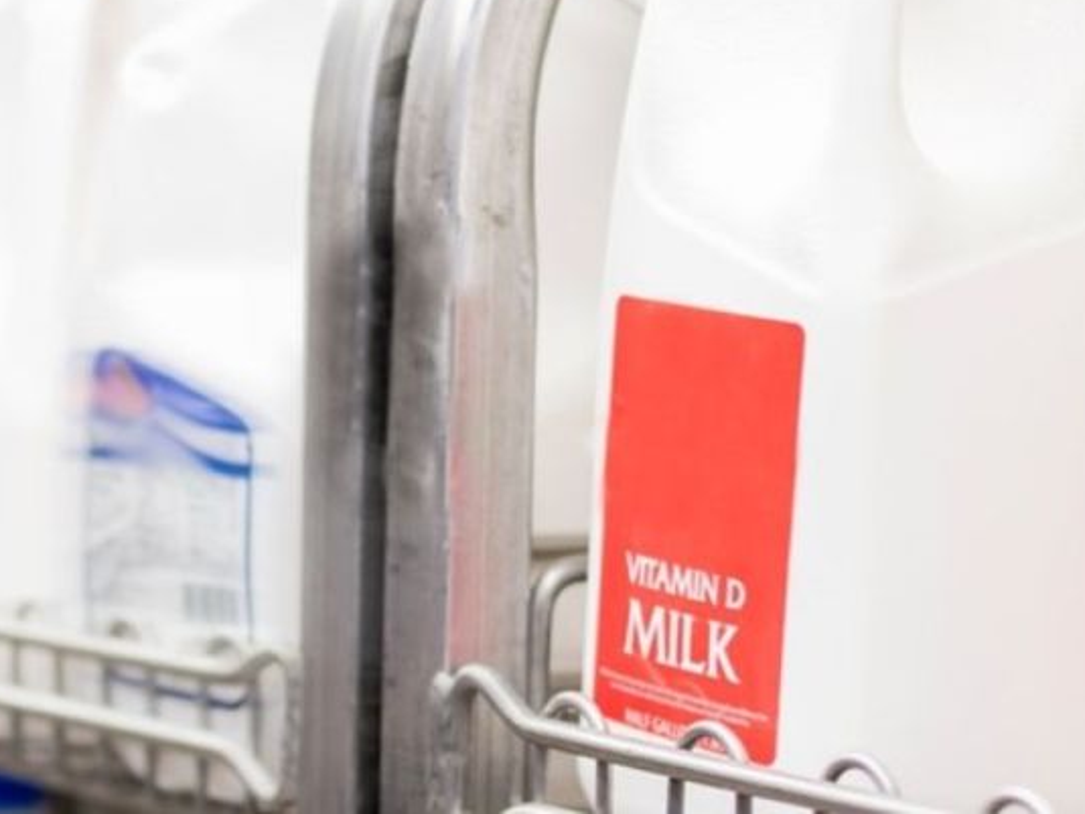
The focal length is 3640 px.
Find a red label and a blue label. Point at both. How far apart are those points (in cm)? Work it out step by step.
Red label: pixel (696, 522), depth ≈ 78.5 cm
Blue label: pixel (165, 502), depth ≈ 91.0 cm
Difference in the image plane ≈ 11.8 cm
Depth difference = 91.0 - 78.5 = 12.5 cm
Total distance = sqrt(difference in the image plane^2 + depth difference^2) = sqrt(11.8^2 + 12.5^2) = 17.2 cm
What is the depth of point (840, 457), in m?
0.757
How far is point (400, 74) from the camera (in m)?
0.837
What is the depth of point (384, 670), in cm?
83.7
